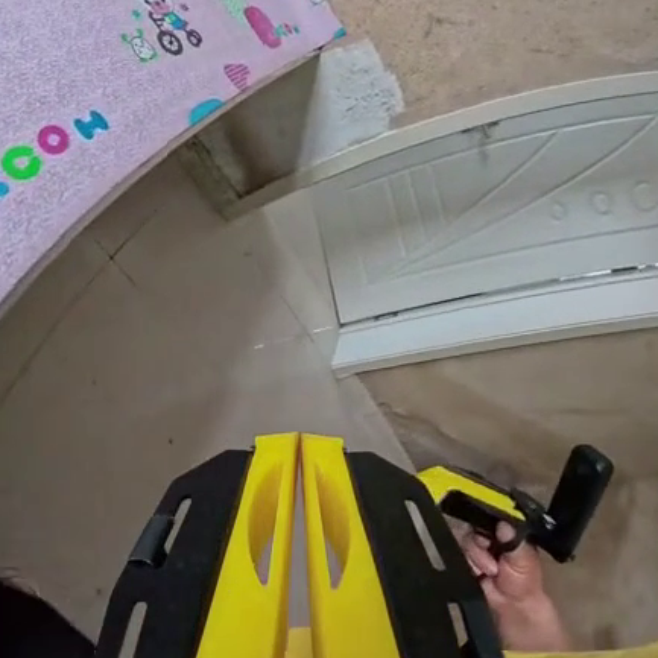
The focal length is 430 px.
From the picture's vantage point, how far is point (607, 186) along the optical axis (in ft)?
6.377

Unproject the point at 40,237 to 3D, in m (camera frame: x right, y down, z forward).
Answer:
(-0.330, -0.124, 0.438)

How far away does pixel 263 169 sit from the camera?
1870mm

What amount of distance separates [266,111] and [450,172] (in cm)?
106.8

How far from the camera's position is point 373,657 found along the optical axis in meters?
0.056

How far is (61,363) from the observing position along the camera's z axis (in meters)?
1.139

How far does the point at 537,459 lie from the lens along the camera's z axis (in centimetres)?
276.8

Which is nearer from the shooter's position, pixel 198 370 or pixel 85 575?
pixel 85 575

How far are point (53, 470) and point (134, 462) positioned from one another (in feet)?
0.972

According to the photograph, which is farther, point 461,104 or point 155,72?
point 461,104

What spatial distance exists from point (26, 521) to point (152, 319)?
830mm

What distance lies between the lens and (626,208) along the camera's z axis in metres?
1.950

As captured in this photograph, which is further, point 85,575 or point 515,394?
point 515,394

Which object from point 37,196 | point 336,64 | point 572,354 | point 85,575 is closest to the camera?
point 37,196

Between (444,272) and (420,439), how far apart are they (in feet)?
3.870

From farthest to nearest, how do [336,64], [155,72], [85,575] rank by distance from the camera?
[336,64], [85,575], [155,72]

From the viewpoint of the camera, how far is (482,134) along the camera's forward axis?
6.704 ft

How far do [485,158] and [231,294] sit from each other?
1481 millimetres

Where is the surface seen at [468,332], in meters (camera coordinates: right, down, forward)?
(0.773, -0.005, 2.332)

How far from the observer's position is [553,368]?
2.241 metres

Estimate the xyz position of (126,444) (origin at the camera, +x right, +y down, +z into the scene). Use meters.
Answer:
(-0.668, 0.352, 1.274)

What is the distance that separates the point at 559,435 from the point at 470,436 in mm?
616

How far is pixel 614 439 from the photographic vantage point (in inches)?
95.75
